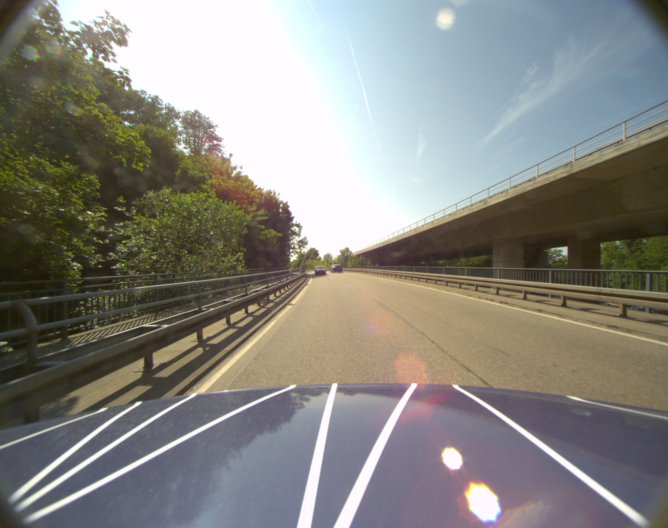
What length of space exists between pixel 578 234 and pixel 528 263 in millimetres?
43322

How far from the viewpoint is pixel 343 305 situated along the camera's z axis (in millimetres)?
9547

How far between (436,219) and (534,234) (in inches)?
402

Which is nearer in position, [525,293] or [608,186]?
[525,293]

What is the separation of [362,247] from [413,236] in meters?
29.2

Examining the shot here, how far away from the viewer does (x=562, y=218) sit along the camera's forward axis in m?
19.6

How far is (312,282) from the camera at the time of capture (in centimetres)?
2330

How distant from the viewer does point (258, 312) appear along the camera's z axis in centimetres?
823

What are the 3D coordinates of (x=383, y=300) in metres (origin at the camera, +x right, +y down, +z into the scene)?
(2.18, 1.52, 10.56)

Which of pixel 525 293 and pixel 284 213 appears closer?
pixel 525 293

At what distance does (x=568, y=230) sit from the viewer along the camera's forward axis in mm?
21840

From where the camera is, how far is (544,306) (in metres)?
7.47

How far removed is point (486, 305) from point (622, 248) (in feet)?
374

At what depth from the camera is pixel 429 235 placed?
36.9 meters

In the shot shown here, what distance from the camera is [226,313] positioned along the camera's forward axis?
5.23m

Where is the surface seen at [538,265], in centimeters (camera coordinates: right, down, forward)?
(4497, -21, 5198)

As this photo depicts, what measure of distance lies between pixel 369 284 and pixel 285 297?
8476 millimetres

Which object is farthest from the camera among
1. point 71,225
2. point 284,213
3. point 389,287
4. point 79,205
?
point 284,213

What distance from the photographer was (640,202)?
15.0 metres

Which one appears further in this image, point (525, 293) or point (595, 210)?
point (595, 210)

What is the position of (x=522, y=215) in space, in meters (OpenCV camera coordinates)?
(18.08, -4.97, 22.71)

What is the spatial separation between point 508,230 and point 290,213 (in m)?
33.3

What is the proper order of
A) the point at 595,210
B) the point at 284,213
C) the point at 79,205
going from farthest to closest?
the point at 284,213
the point at 595,210
the point at 79,205
